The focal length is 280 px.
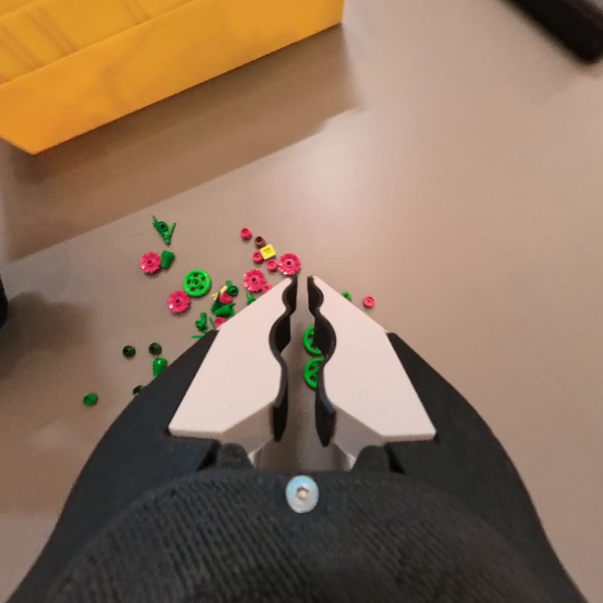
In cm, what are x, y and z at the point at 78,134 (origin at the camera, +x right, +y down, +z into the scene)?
(-17.6, -13.1, 21.9)

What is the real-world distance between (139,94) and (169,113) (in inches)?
0.86

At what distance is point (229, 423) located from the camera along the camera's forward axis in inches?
2.58

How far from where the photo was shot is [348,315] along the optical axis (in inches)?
4.04

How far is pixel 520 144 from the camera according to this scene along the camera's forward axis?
0.184 metres

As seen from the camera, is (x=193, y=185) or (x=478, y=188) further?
(x=193, y=185)

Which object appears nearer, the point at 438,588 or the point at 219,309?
the point at 438,588

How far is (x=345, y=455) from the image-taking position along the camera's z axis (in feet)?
0.536

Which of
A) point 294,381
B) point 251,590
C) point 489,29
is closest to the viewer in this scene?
point 251,590

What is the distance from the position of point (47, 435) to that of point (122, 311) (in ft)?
0.304

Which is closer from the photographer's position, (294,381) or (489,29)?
(294,381)

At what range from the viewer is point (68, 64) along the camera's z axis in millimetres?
173

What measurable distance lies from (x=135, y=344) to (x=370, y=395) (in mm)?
174

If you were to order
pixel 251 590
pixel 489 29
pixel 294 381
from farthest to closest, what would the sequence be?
pixel 489 29 > pixel 294 381 > pixel 251 590

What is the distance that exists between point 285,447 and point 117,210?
20.4 cm

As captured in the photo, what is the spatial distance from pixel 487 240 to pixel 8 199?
0.351 meters

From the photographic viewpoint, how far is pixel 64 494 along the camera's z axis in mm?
176

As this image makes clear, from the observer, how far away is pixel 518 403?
159 mm

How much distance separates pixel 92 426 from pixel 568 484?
28.6 centimetres

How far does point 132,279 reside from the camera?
19.5 centimetres

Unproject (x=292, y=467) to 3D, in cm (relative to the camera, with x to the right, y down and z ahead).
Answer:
(-0.6, 10.0, 16.5)

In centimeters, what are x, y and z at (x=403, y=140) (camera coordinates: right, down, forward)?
(7.1, -11.2, 19.3)

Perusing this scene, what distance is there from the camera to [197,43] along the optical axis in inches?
7.45
